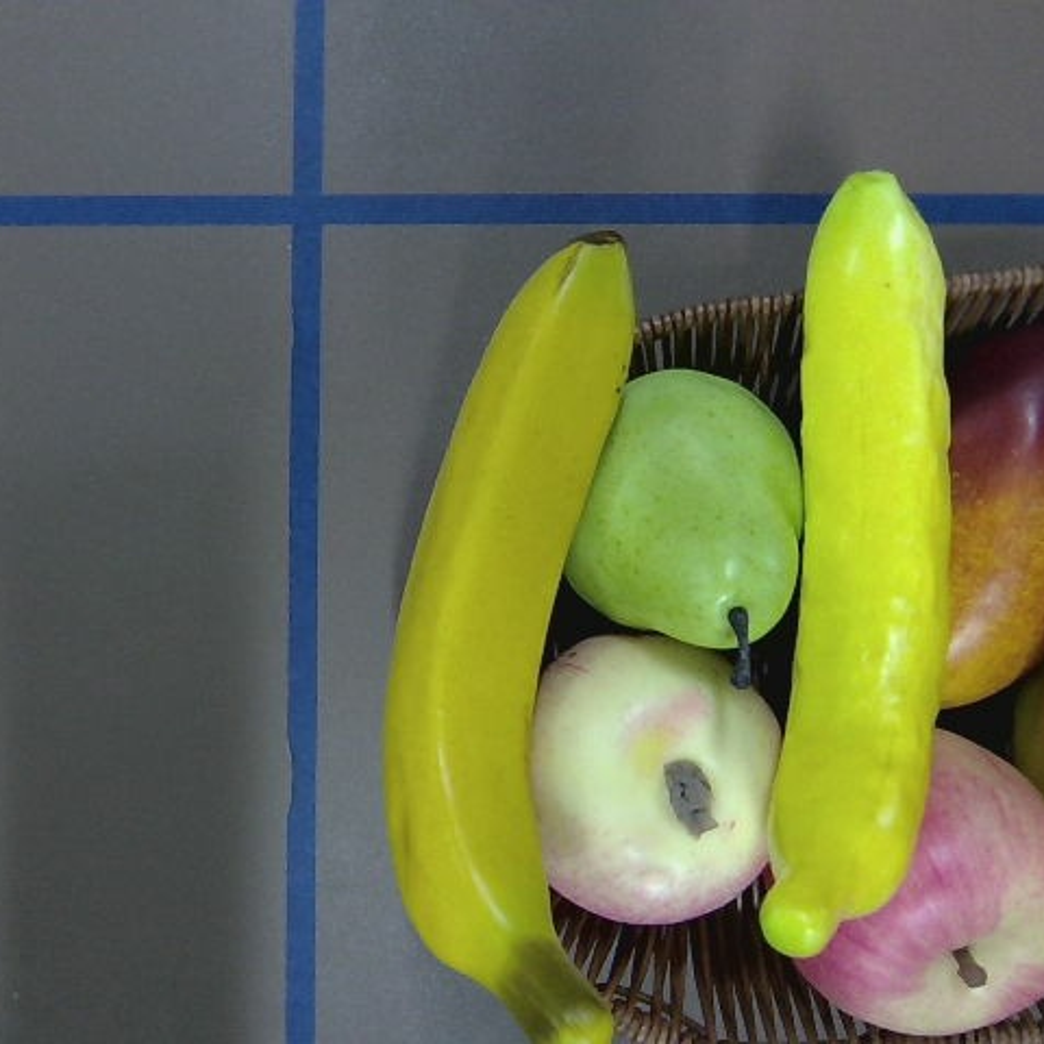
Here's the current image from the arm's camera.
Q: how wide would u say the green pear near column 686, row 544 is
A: 5.6 cm
